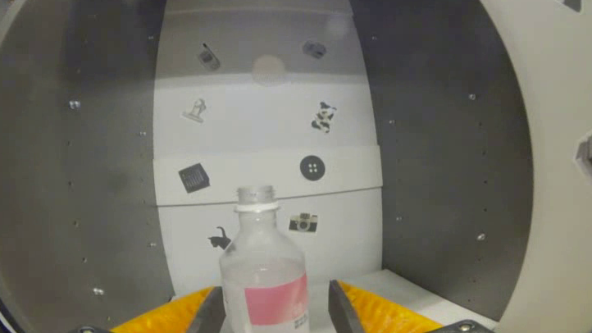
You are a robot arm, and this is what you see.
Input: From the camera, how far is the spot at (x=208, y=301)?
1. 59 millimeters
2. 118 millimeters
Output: 2
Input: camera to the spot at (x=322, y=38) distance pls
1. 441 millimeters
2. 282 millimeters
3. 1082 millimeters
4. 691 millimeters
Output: 1
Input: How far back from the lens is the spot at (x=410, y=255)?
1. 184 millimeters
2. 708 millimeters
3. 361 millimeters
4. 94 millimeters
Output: 3
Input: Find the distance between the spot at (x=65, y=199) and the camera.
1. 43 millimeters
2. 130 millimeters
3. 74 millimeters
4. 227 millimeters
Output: 2
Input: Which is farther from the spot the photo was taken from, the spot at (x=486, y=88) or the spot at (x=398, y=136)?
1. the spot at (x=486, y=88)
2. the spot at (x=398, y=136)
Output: 2
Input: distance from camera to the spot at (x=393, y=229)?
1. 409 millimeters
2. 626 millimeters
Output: 1
